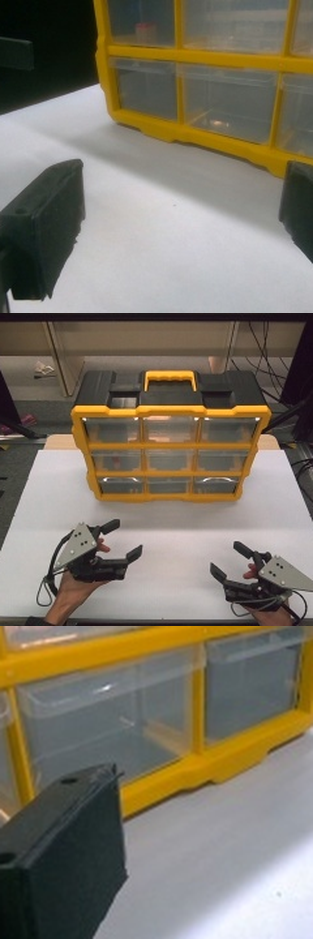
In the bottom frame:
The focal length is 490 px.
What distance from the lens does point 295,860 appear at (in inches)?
11.40

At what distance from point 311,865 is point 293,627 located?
0.180 metres

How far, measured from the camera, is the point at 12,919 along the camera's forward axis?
2.88 inches

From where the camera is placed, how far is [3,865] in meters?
0.074

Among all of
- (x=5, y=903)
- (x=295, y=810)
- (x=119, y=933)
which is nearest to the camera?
(x=5, y=903)

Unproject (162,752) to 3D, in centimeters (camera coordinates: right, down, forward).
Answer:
(0.5, -2.0, 33.4)

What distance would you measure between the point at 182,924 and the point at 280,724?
199 mm

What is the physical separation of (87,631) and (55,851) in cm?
20.6

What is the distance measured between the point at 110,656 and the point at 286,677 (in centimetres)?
17.6

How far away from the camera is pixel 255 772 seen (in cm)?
37.6

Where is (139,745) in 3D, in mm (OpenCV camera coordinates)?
(-9, -24, 320)

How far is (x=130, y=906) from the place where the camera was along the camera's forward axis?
0.268m

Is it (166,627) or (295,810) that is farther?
(295,810)

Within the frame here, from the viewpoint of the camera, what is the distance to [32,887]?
72 mm

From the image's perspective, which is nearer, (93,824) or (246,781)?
(93,824)

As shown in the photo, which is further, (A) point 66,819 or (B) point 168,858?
(B) point 168,858

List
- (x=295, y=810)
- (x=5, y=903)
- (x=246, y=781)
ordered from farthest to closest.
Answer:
(x=246, y=781)
(x=295, y=810)
(x=5, y=903)

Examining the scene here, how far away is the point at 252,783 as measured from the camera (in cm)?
36.2

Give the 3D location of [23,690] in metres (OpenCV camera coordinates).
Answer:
(-0.059, -0.043, 0.245)

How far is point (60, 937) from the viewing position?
8.0 centimetres

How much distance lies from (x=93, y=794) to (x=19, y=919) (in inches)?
1.00

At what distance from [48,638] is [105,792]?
0.178 meters

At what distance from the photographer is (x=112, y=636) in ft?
0.892
